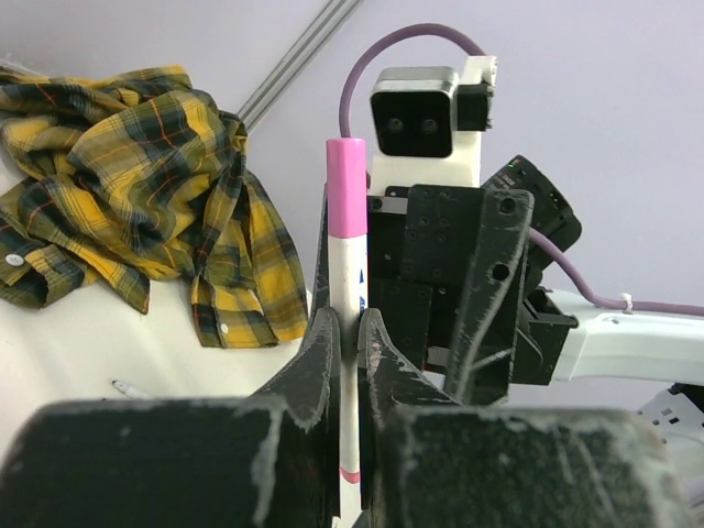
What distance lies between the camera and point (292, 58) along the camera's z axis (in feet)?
2.781

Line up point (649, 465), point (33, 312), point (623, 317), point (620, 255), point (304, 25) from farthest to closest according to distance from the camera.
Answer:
1. point (304, 25)
2. point (620, 255)
3. point (33, 312)
4. point (623, 317)
5. point (649, 465)

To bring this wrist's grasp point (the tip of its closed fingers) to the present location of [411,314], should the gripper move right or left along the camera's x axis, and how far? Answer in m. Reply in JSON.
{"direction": "right", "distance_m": 0.030}

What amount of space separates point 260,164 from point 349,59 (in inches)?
10.86

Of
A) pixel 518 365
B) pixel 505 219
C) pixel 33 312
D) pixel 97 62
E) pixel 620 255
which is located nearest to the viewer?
pixel 505 219

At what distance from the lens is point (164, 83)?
0.533 meters

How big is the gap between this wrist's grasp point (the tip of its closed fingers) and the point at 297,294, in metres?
0.479

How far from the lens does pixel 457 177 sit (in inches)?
9.10

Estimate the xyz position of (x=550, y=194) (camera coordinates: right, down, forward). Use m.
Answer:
(0.120, -0.043, 0.268)

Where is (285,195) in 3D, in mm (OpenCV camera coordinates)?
(-151, -140, 884)

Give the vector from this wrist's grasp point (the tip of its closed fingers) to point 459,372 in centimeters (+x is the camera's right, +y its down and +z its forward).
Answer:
(4.2, 2.4, 2.1)

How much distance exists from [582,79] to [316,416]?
782 mm

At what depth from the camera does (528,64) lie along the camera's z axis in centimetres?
70.8

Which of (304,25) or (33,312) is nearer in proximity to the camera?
(33,312)

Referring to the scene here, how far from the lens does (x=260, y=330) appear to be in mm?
564

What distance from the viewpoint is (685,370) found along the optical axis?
12.96 inches

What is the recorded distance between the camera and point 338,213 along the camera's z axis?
13.2 cm

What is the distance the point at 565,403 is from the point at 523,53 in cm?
59.3

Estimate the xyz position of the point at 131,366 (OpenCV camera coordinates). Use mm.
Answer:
(-208, 95, 390)

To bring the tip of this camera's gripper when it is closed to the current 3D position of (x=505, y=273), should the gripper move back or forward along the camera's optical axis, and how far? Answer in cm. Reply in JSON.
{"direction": "forward", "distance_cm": 4.0}

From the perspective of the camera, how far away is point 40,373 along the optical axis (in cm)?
32.5

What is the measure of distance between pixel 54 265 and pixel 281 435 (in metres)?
0.418

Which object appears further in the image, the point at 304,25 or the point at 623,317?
the point at 304,25

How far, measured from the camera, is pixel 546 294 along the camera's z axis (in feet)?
1.087

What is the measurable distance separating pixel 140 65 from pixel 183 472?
793mm

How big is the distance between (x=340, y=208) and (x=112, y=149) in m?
0.388
